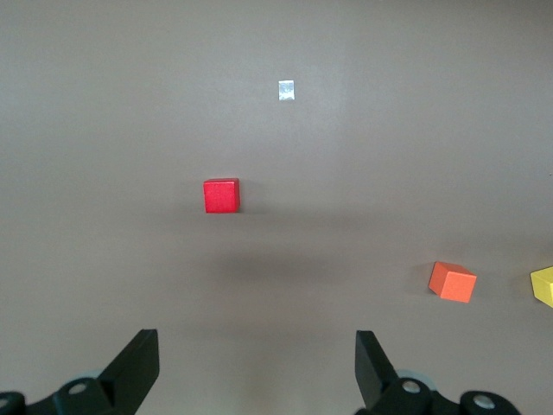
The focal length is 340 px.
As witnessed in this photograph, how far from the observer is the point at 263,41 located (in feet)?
1.705

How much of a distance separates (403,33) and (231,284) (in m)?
0.504

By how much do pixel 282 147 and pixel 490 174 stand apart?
1.159 feet

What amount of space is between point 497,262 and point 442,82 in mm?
330

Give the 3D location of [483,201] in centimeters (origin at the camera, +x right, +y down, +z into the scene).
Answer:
(35.1, -1.7, 57.1)

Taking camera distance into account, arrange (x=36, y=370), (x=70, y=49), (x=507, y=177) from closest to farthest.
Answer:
(x=70, y=49) < (x=507, y=177) < (x=36, y=370)

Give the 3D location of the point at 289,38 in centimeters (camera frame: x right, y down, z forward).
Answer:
(1.5, -26.9, 51.9)

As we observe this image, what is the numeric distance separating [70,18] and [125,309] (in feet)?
1.614

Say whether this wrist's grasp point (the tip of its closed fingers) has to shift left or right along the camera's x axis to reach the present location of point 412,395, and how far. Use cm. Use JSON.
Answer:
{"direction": "right", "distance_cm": 5.0}

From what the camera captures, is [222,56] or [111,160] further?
[111,160]

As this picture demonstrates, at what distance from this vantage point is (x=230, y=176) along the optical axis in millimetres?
564

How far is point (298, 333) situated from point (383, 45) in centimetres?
51.3

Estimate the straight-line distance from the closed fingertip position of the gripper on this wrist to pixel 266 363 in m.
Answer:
0.524

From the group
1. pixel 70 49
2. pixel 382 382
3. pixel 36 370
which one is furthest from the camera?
pixel 36 370

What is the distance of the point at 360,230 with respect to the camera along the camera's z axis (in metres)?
0.582

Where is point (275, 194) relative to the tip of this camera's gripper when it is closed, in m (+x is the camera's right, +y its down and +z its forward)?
(0.004, -0.091, 0.406)

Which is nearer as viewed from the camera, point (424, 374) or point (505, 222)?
point (505, 222)

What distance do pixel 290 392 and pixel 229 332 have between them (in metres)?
0.174

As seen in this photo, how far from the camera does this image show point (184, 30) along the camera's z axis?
51.7 centimetres

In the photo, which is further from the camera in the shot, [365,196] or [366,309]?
[366,309]

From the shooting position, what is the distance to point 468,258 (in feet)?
1.944

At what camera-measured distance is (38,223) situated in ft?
1.907

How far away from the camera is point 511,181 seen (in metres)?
0.564

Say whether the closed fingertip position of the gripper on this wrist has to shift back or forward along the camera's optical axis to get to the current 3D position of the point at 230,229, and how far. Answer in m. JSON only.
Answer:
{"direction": "forward", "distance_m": 0.419}

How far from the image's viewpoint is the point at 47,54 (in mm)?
525

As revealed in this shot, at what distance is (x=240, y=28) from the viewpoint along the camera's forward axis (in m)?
0.516

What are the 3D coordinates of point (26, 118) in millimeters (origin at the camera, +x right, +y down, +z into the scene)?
(-415, -153, 545)
